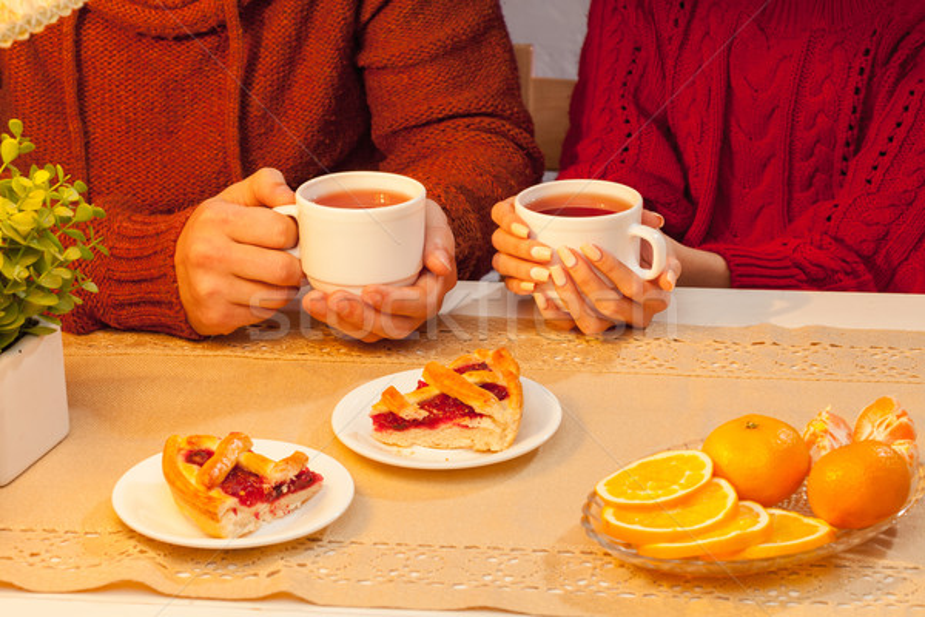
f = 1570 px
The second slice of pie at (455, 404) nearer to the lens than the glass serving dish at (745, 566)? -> Nope
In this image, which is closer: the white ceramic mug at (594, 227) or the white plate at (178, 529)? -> white plate
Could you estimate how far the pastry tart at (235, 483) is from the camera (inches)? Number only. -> 40.2
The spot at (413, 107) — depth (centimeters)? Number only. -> 161.3
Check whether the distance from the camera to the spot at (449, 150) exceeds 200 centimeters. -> Nope
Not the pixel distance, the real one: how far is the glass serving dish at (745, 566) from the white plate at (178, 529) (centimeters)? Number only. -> 36.1
